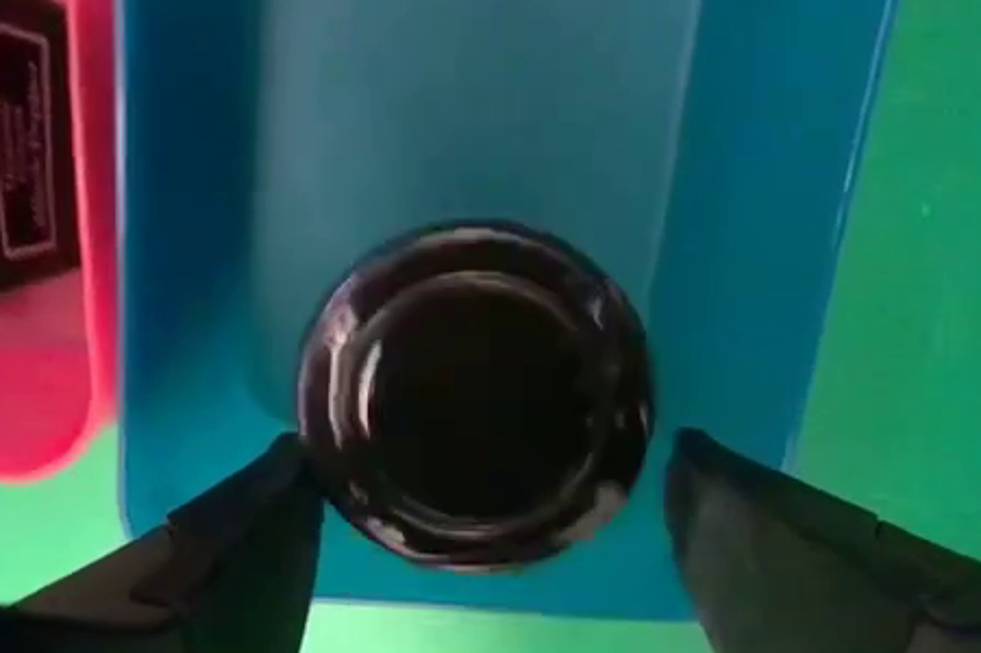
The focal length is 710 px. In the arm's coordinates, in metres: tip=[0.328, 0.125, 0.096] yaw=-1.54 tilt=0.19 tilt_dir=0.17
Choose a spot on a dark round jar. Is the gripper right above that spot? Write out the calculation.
Dark round jar: at (475, 392)
Spot straight below the gripper: (491, 469)
Gap right in the picture ≈ -0.004 m
Gap up in the picture ≈ 0.016 m
Picture right, in the arm's axes = (cos(yaw), sin(yaw)) = (cos(-1.54), sin(-1.54)) = (0.031, -1.000)
Picture up, in the arm's axes = (-sin(yaw), cos(yaw)) = (1.000, 0.031)
Move = gap right × picture right + gap up × picture up = -0.004 × (0.031, -1.000) + 0.016 × (1.000, 0.031) = (0.016, 0.004) m
New position = tip + move = (0.328, 0.125) + (0.016, 0.004) = (0.344, 0.129) m
Length of the move = √(0.016² + 0.004²) = 0.016 m
Lined up (within 0.02 m)? 0.016 < 0.02, so yes
